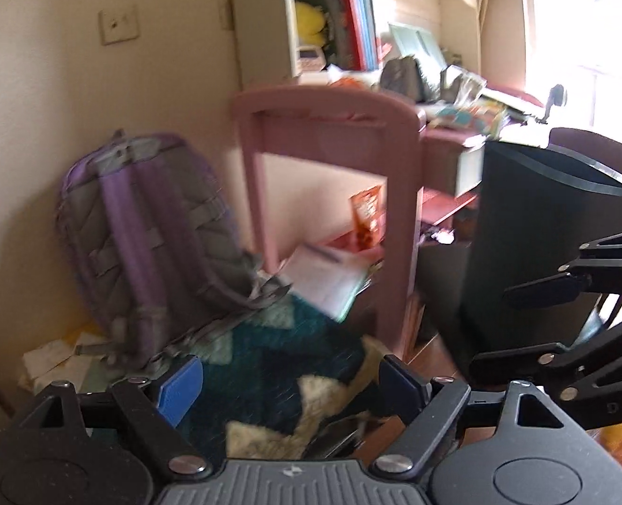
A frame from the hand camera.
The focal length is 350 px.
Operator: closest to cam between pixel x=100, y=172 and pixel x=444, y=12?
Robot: pixel x=100, y=172
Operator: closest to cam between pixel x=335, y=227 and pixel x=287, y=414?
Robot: pixel x=287, y=414
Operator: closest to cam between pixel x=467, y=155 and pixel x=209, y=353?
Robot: pixel x=467, y=155
